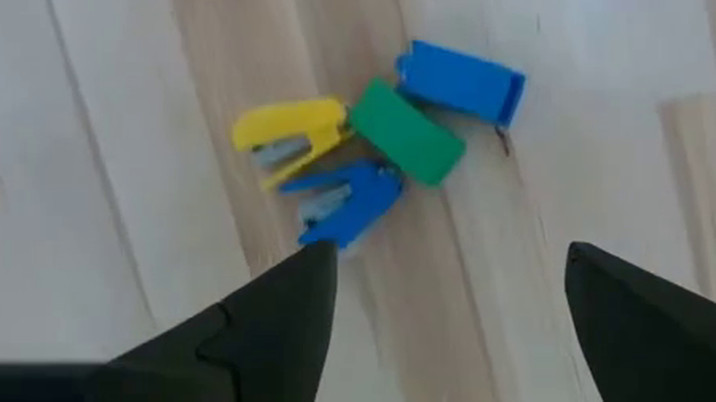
[request] Estimate how far from the lens the spot at column 405, row 236 is. [m]
[reply] 0.187
[request] What's the camera depth reading for the spot at column 651, row 227? [m]
[reply] 0.170
[request] 0.2 m — is the spot at column 692, row 19 closer than that to the camera? Write 1 for yes and 0 for no.
[reply] 1
[request] What's the distance from my viewpoint to the spot at column 601, row 359? [m]
[reply] 0.089
[request] Find the depth of the spot at column 120, row 13. [m]
[reply] 0.190
[request] What's the distance from my viewpoint to the spot at column 507, row 174? [m]
[reply] 0.176
[request] distance from camera to the spot at column 318, row 75? [m]
[reply] 0.181
[request] Determine the distance from the spot at column 601, row 359 to the spot at column 405, row 236. [m]
[reply] 0.102
